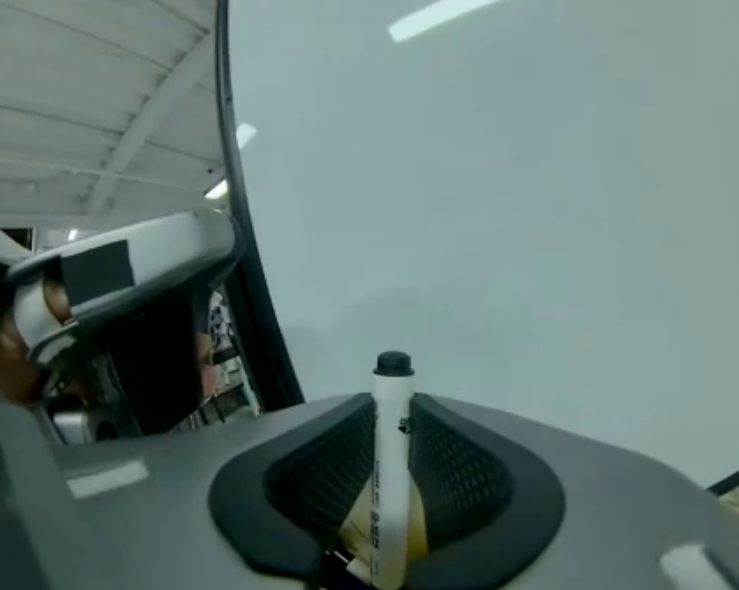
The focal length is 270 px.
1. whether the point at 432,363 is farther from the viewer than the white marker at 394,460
Yes
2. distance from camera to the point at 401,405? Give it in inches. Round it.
Approx. 4 in
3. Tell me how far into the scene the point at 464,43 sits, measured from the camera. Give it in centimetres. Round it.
Approx. 11 cm
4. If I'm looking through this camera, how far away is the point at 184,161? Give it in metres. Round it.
Approx. 2.27 m
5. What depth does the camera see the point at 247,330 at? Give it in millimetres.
Approx. 197 mm
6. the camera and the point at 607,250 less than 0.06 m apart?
No
